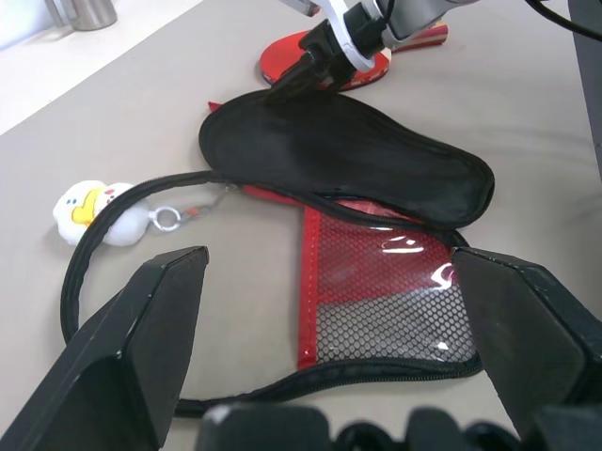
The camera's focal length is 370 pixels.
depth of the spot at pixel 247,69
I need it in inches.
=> about 17.6 inches
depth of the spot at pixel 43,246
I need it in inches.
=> about 10.6 inches
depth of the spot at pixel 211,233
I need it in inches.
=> about 10.7 inches
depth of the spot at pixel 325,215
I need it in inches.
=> about 10.5 inches
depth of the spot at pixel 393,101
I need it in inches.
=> about 15.2 inches
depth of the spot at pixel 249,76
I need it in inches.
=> about 17.2 inches
